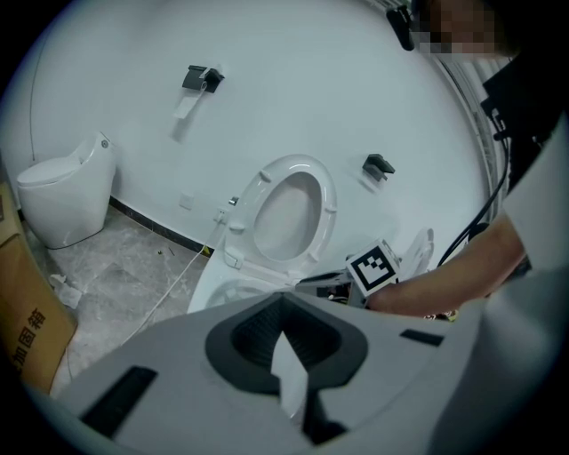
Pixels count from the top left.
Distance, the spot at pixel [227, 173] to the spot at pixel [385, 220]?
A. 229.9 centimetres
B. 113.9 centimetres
B. 113.9 centimetres
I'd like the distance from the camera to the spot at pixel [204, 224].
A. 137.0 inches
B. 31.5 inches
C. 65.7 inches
B. 31.5 inches
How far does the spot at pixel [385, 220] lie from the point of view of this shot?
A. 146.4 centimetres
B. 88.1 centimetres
B. 88.1 centimetres
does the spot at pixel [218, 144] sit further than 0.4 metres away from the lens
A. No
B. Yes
B. Yes
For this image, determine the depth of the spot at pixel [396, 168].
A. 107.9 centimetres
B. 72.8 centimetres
B. 72.8 centimetres
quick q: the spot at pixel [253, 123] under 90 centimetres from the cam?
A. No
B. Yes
B. Yes
